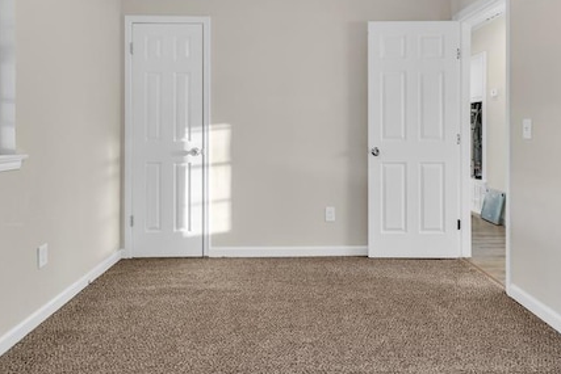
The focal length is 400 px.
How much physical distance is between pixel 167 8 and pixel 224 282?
2.29m

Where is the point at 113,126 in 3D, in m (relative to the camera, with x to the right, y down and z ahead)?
(-1.35, -0.50, 3.26)

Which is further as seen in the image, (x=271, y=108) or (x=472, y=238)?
(x=472, y=238)

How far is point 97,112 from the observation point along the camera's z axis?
9.74 feet

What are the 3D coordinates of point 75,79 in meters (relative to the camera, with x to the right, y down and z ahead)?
(-1.35, -0.72, 2.63)

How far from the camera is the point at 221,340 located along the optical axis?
2.12 meters

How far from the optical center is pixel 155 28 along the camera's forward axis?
332cm

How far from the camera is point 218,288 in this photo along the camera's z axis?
2828mm

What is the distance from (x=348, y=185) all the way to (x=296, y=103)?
85 cm

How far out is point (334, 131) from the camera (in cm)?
342

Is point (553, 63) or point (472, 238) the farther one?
point (472, 238)

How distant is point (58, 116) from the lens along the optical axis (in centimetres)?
245

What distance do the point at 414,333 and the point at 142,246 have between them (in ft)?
7.64

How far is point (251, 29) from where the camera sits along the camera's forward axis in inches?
130

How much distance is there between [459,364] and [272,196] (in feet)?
6.43

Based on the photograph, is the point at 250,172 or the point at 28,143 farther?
the point at 250,172

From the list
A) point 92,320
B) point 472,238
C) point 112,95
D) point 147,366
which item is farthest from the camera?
point 472,238

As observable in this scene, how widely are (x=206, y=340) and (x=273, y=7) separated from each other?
2.60 m

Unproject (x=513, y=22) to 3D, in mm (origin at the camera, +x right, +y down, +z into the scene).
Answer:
(1490, -1052, 2429)

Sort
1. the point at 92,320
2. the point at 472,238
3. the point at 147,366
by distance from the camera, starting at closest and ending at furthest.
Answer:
the point at 147,366, the point at 92,320, the point at 472,238

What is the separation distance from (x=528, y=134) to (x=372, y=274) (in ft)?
4.71

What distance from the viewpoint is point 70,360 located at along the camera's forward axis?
1.97 m

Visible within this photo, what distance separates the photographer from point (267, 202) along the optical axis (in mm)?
3477
